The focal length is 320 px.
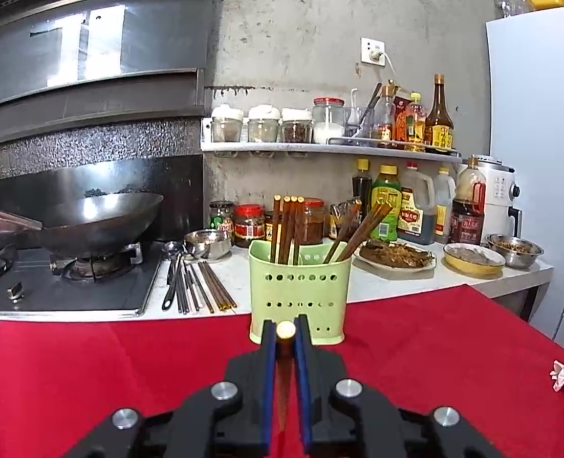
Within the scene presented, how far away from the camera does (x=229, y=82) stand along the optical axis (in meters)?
0.825

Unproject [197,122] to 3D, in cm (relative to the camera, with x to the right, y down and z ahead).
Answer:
(-23.5, -30.3, 83.2)

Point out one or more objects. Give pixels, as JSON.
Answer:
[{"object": "dark wooden gold-capped chopstick", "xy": [285, 399]}]

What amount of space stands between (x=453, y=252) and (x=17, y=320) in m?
1.020

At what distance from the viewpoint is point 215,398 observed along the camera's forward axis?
0.233ft

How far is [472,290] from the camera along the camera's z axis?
604 millimetres

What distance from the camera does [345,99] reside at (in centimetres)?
91.0

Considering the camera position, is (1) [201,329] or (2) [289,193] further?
(2) [289,193]

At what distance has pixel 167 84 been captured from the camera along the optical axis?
29.67 inches

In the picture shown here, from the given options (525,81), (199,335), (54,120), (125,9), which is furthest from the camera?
(525,81)

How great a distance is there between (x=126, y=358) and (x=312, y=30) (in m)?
0.963

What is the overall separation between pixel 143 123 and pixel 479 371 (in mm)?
948

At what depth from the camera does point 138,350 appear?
39.9 cm

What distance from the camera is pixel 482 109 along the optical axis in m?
1.023

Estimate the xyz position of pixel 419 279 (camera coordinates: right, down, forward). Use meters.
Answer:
(0.322, 0.114, 0.682)

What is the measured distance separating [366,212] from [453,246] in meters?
0.286

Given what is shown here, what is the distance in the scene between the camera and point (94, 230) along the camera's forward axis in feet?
1.701

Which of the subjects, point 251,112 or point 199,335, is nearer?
point 199,335
